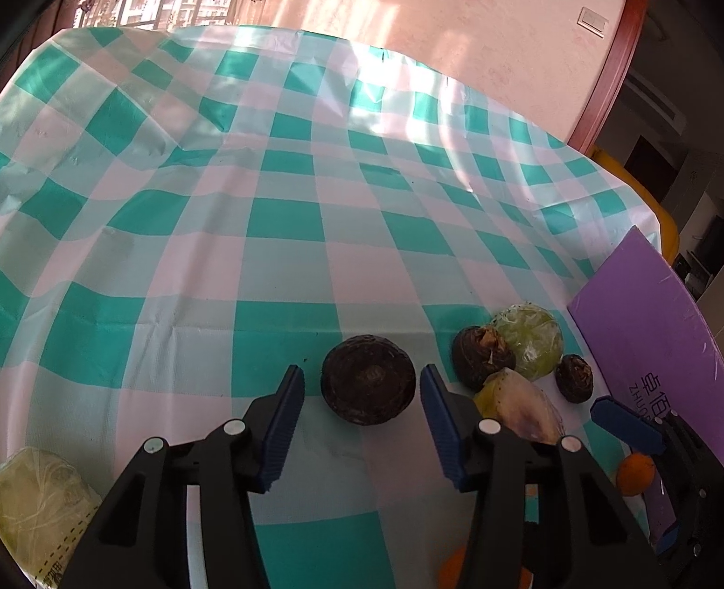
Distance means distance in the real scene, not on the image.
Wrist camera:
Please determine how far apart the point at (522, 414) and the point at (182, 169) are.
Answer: 0.325 meters
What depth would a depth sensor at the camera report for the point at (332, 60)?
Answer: 0.351 meters
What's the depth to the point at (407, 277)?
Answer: 0.200 meters
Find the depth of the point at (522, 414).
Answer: 0.108 meters
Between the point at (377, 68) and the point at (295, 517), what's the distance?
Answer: 0.552 meters
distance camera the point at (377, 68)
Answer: 0.374 meters
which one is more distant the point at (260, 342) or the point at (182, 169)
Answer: the point at (182, 169)
